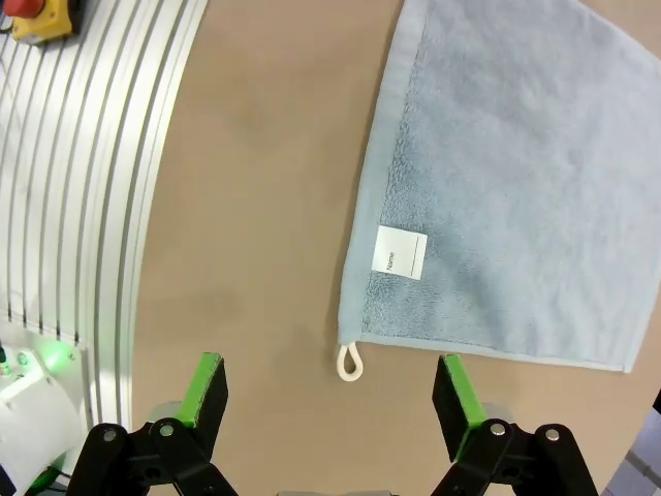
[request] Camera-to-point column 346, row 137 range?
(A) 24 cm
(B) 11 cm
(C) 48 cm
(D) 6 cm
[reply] A
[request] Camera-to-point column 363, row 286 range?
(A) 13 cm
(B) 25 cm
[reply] B
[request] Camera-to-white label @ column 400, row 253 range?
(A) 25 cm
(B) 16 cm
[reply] A
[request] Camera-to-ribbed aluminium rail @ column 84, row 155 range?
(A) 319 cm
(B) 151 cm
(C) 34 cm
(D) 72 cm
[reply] C
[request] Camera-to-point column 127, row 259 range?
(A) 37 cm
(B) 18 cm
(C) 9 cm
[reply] A
